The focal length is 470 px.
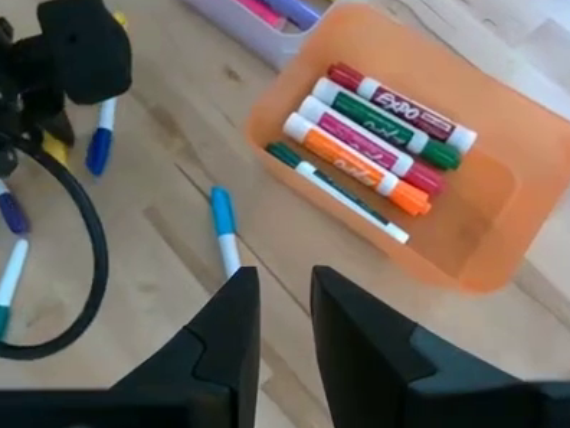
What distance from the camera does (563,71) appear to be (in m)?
0.381

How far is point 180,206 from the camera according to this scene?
357 mm

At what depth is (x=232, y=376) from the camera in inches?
2.35

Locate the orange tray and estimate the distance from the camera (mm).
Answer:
[425,144], 350 mm

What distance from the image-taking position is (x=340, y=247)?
13.71 inches

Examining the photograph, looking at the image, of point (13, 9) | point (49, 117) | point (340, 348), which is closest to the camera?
point (340, 348)

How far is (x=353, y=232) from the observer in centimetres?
34.8

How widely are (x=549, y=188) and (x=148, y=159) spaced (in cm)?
28.3

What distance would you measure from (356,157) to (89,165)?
20.6 cm

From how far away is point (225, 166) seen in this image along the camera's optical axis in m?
0.365

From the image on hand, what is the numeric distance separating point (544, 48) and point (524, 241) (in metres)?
0.190

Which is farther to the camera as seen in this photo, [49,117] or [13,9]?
[13,9]

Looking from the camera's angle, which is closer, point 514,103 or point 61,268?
point 514,103

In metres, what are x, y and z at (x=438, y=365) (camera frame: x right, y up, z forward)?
(0.021, -0.021, 0.065)

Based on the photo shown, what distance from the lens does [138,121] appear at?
0.375 metres

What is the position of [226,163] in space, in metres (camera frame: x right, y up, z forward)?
(-0.046, 0.040, 0.365)

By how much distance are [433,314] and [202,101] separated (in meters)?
0.240

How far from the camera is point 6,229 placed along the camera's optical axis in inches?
13.89
